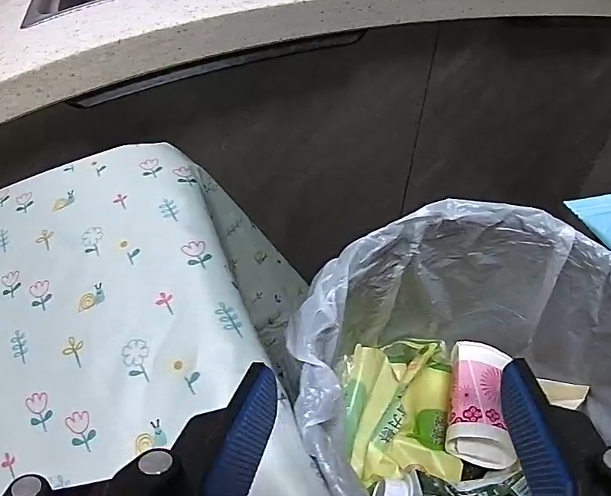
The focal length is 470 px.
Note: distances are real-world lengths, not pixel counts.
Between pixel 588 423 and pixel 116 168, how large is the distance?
35.0 cm

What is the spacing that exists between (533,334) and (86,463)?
34.1 cm

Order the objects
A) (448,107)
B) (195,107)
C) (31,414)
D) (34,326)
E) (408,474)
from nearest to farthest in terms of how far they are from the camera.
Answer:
(31,414) < (34,326) < (408,474) < (195,107) < (448,107)

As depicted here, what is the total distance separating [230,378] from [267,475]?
0.054 meters

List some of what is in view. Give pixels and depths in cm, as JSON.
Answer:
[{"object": "pink-patterned paper cup", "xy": [477, 401], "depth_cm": 31.8}, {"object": "trash bin", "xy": [606, 275], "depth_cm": 27.6}, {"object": "crumpled yellow-green wrapper", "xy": [388, 399], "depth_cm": 33.9}]

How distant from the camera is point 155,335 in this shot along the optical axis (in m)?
0.254

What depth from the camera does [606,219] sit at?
0.127 m

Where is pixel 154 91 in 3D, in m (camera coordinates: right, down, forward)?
(-0.145, -0.143, 0.411)

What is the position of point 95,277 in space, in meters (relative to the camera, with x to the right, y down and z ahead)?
(-0.134, 0.018, 0.279)

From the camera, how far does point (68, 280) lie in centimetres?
27.9

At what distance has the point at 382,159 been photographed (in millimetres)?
620

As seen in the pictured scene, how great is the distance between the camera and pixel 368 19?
430 mm

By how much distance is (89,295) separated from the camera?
0.271 metres

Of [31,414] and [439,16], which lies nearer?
[31,414]

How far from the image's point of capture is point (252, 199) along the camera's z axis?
578 millimetres

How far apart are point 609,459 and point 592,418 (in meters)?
0.307

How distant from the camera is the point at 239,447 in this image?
9.6 centimetres

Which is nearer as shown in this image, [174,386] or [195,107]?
[174,386]
